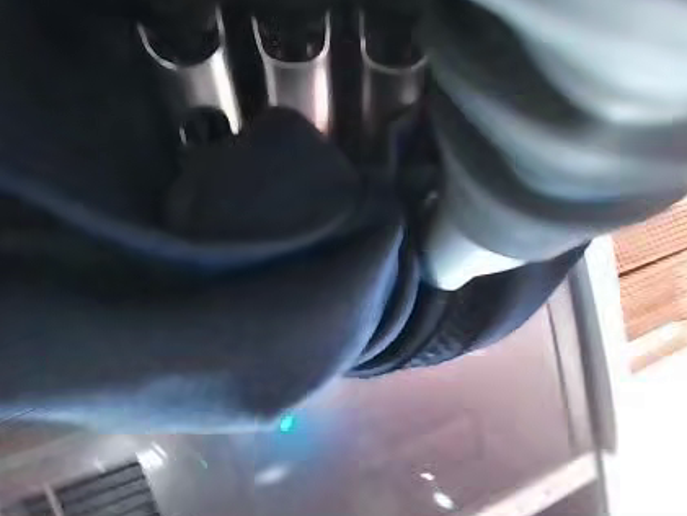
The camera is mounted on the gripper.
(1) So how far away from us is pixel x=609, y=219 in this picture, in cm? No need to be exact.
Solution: 7cm
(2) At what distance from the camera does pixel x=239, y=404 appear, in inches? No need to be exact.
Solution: 3in
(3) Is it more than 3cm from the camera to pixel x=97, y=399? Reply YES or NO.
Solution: YES
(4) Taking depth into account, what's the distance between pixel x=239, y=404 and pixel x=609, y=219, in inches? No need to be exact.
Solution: 2in
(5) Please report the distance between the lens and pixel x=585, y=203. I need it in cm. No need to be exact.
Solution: 7cm
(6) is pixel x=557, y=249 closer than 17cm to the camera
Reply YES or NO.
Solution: YES
